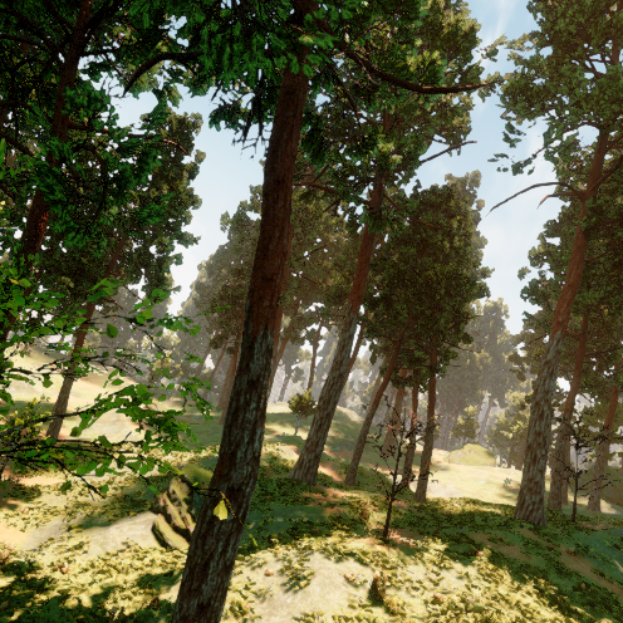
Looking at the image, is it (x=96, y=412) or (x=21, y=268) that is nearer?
(x=96, y=412)

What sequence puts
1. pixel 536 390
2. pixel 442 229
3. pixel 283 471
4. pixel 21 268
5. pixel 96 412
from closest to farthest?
pixel 96 412 → pixel 21 268 → pixel 536 390 → pixel 283 471 → pixel 442 229

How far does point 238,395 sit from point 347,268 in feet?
119

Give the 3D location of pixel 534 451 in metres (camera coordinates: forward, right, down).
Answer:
(22.02, 12.23, 7.80)

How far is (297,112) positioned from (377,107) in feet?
27.4

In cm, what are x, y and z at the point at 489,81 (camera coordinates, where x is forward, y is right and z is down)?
(3104, 1284, -1658)

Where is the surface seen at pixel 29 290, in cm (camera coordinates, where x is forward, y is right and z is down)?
(2905, -2077, -142)

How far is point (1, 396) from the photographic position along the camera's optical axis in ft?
41.1

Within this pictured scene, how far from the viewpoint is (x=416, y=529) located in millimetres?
17576

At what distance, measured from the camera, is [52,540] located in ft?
50.7

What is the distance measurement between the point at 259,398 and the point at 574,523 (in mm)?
25951

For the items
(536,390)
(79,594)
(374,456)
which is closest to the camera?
(79,594)

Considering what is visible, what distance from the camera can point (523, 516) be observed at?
2092 cm

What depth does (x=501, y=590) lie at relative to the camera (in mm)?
12603

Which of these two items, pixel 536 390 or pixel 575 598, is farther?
pixel 536 390

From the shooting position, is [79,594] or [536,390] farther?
[536,390]

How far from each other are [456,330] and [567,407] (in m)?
11.9

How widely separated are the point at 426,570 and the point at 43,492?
798 inches

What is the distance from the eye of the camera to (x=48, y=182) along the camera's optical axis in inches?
483

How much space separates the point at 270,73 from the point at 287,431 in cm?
4668

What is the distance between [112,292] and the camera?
270 inches

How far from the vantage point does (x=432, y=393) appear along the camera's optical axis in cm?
2802

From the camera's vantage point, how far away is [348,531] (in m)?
15.6
